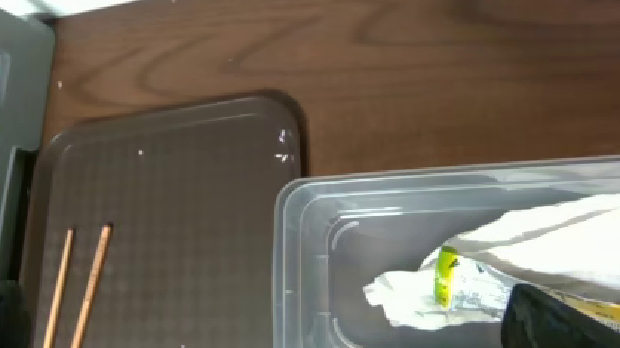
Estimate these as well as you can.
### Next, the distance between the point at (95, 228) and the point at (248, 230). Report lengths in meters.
0.167 m

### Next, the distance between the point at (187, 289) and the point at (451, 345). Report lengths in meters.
0.223 m

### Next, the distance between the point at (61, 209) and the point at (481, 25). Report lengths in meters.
0.448 m

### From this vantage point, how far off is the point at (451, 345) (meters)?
0.369 m

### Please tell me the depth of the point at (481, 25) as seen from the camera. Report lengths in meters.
0.429 m

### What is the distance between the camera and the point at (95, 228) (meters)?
0.472 m

